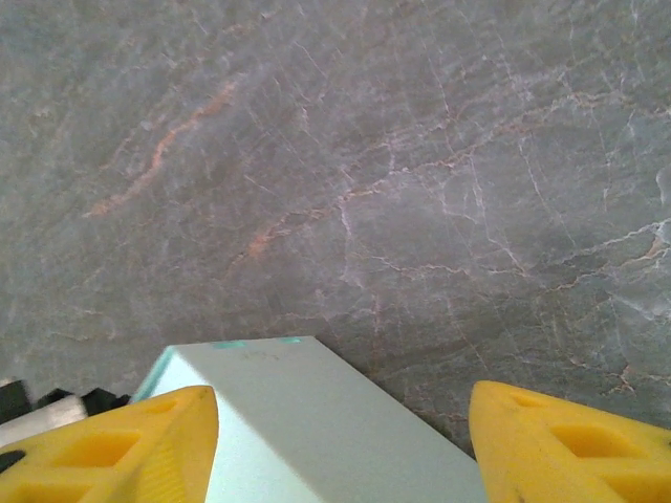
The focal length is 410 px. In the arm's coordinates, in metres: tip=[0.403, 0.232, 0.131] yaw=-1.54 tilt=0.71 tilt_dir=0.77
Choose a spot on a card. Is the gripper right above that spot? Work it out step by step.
Card: pixel (304, 409)
Spot straight below the gripper: (461, 334)
Error right in the image: about -0.039 m
Error up in the image: about -0.020 m
Image right, in the arm's axes = (cos(yaw), sin(yaw)) = (cos(-1.54), sin(-1.54)) = (0.031, -1.000)
Image up, in the arm's axes = (-sin(yaw), cos(yaw)) = (1.000, 0.031)
Move = error right * image right + error up * image up = -0.039 * (0.031, -1.000) + (-0.020) * (1.000, 0.031) = (-0.021, 0.038) m
Target = tip + move = (0.403, 0.232) + (-0.021, 0.038) = (0.382, 0.270) m
Distance to move = sqrt((-0.021)^2 + 0.038^2) = 0.043 m
Lined up (within 0.02 m)? 0.043 >= 0.02, so no
